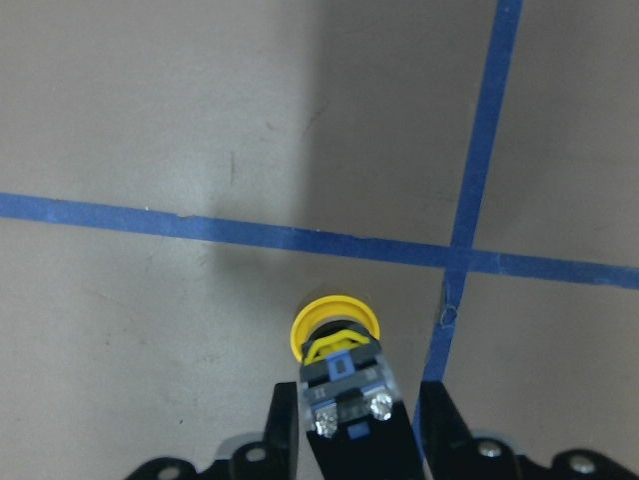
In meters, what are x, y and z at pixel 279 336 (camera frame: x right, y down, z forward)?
(-0.022, 0.043, 0.208)

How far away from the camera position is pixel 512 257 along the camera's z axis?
20.7 centimetres

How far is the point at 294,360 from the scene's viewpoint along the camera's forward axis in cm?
21.3

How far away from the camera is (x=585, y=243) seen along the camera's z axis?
8.18 inches

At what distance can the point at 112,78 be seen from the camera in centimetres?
17.2

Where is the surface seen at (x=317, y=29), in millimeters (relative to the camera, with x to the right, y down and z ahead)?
(-4, -77, 173)

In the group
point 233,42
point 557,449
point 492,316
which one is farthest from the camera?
point 557,449

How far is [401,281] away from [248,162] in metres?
0.083

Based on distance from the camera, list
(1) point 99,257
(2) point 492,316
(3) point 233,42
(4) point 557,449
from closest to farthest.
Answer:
(3) point 233,42
(1) point 99,257
(2) point 492,316
(4) point 557,449

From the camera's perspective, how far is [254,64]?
0.175 m

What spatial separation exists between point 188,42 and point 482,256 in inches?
5.80

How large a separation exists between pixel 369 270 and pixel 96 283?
11.6 cm

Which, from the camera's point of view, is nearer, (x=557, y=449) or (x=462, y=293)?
(x=462, y=293)

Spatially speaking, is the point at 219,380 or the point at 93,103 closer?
the point at 93,103

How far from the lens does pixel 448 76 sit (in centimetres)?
18.2

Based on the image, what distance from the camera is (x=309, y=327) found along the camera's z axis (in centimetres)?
20.1

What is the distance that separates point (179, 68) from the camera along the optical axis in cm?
17.3

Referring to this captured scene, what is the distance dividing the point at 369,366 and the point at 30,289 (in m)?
0.146

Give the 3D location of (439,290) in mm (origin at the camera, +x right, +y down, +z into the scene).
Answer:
(50, 23, 209)

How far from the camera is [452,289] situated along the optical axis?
20.9cm

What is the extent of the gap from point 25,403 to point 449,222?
20.4 centimetres

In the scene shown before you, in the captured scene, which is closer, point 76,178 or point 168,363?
point 76,178

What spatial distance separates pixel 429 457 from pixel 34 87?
0.604 ft
